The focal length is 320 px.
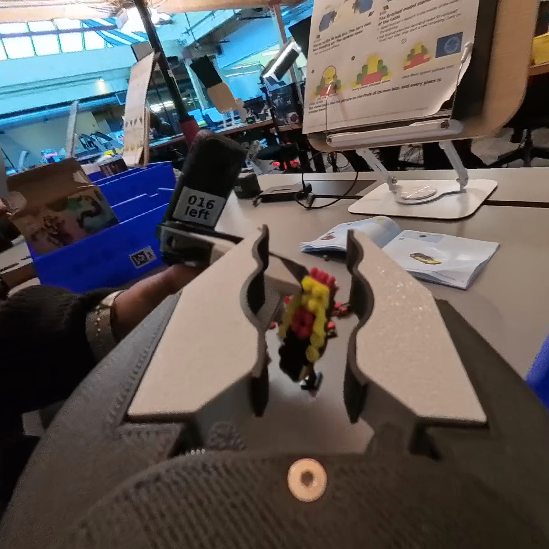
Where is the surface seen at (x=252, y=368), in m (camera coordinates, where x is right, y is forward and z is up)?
(-0.004, 0.074, -0.021)

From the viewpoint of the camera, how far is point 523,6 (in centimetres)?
30.9

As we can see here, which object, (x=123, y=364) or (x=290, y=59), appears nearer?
(x=123, y=364)

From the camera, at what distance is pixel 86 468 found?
0.061m

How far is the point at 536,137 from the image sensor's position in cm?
261.1

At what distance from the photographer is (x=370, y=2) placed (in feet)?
1.448

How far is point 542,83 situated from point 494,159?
1.116 metres

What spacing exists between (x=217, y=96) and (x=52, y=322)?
3.066 metres

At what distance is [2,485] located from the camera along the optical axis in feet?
0.826

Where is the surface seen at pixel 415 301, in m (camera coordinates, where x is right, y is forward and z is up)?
(0.041, 0.088, -0.007)

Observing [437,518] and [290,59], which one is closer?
[437,518]

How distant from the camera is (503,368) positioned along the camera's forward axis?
68 millimetres

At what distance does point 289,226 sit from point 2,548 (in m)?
0.594

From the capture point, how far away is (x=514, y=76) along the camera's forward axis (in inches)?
12.73

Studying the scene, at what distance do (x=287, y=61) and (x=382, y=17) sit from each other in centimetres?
210.8

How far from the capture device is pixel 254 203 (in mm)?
808

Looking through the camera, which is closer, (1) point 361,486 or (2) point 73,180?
(1) point 361,486
